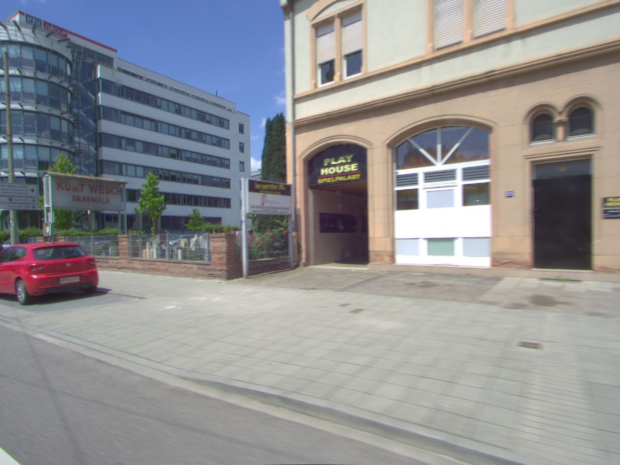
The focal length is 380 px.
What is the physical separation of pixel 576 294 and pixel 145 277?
12.0m

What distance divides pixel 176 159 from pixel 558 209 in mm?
51929

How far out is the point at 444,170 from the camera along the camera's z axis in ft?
34.8

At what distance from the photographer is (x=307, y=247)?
43.9ft

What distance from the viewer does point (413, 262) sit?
11.2m

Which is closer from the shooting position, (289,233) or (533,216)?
(533,216)

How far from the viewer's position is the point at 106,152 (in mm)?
45401

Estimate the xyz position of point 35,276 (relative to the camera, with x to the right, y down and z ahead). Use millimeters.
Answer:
(-6960, 1070, 9596)

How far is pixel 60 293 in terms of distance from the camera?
10589mm

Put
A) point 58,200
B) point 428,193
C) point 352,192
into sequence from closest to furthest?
point 428,193
point 352,192
point 58,200

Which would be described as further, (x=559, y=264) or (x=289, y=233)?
(x=289, y=233)

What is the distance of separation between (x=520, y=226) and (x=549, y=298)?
104 inches

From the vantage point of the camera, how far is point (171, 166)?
174 ft

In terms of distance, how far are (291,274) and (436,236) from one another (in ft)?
14.8

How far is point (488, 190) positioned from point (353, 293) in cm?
487

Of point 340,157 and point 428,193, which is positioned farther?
point 340,157

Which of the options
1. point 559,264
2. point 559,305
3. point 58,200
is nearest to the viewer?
point 559,305

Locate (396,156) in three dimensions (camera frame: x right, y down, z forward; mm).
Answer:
(2595, -2186, 11502)

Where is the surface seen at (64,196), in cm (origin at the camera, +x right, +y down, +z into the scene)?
(-1314, -184, 2034)

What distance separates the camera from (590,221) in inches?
340

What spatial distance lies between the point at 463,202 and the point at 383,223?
2.28 meters

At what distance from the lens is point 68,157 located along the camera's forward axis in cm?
3657

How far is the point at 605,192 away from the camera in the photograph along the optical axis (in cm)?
824
